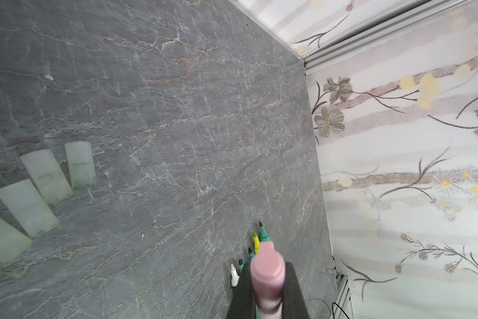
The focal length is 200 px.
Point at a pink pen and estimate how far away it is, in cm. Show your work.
Position in the image: (267, 264)
Edge pixels: (253, 290), (282, 290)
Size in the image = 282 − 253 = 29 px
Actual size ≈ 1.1 cm
Distance from the camera = focal length × actual size / size in the image = 200 × 1.1 / 29 = 7.6 cm
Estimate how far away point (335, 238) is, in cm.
73.2
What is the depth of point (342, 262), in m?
0.726
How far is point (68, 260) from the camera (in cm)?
15.4
